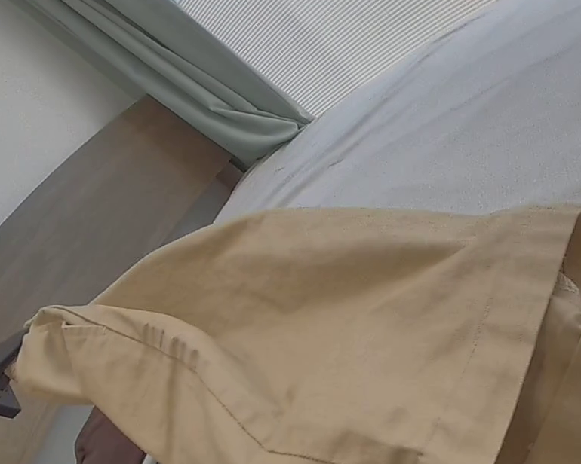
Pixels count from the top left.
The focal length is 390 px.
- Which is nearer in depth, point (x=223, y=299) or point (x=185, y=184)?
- Point (x=223, y=299).
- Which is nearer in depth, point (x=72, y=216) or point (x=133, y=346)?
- Point (x=133, y=346).
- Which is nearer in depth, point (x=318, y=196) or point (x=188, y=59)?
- Point (x=318, y=196).
